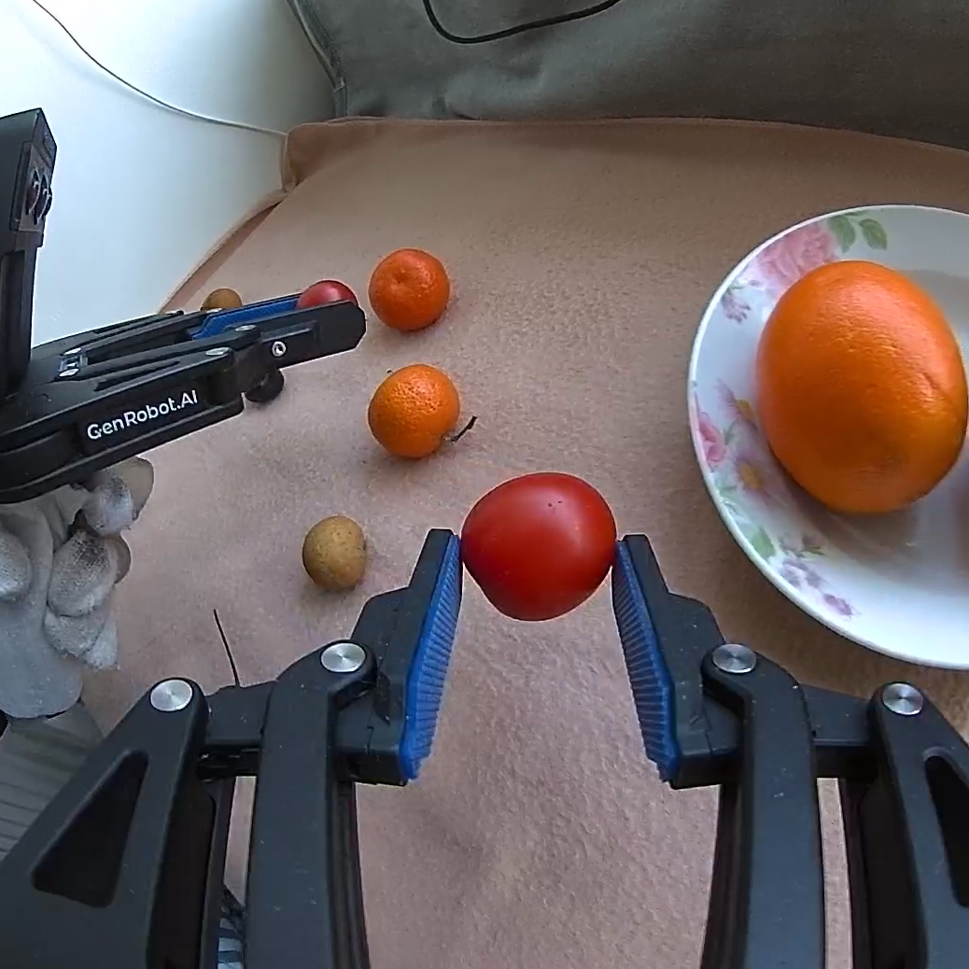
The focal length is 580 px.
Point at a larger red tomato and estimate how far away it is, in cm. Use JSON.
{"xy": [539, 545], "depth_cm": 11.1}
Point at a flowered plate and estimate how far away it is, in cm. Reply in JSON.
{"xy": [935, 637], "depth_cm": 11.0}
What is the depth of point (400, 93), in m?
0.429
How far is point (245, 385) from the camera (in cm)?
15.6
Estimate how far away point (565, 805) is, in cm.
13.4
